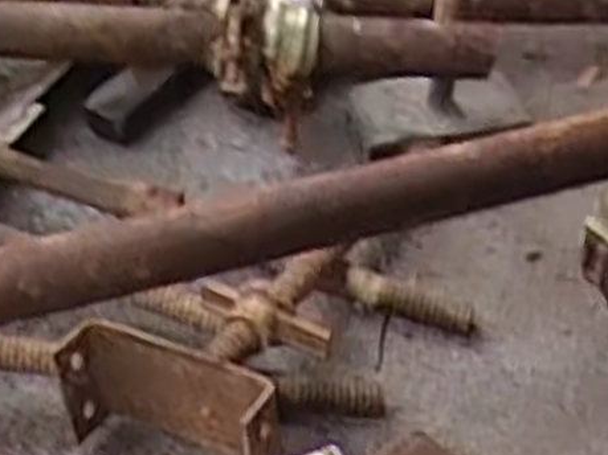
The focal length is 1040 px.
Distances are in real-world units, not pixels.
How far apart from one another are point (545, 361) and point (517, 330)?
0.115 feet

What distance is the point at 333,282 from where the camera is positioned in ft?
2.778

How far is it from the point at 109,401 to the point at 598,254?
1.258 ft

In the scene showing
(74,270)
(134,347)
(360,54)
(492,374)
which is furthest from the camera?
(360,54)

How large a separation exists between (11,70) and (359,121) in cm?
34.2

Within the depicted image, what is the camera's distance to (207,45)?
2.813 feet

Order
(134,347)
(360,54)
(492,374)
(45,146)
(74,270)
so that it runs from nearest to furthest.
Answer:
(74,270) < (134,347) < (492,374) < (360,54) < (45,146)

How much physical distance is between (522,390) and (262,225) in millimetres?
283

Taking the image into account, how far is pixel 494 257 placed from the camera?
2.990 feet

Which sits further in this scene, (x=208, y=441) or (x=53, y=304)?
(x=208, y=441)

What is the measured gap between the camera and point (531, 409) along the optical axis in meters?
0.802

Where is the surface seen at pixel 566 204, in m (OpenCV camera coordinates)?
(0.216, -0.018, 0.886)

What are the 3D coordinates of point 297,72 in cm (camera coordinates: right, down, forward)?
(-0.6, -13.0, 89.5)

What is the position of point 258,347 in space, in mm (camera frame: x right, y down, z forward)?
(-33, 88, 761)

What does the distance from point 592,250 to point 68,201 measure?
45.2 centimetres

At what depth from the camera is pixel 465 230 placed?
0.910 metres

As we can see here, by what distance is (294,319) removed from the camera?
764 millimetres

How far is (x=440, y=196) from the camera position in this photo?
68.9 cm

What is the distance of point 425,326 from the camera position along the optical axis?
844 mm

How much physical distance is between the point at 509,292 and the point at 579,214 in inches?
3.38

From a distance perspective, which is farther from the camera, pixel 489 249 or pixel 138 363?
pixel 489 249

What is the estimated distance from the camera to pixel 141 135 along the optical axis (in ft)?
3.267

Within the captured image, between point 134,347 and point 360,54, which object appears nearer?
point 134,347
